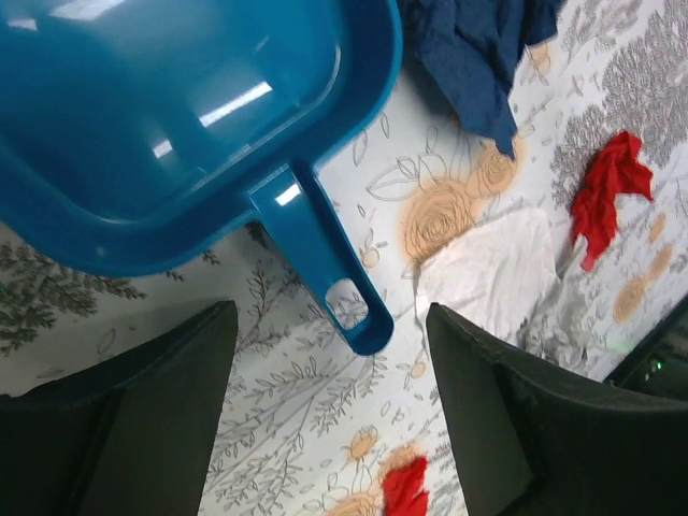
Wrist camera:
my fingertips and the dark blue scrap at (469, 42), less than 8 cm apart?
no
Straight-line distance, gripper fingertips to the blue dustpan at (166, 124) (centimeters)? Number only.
8.0
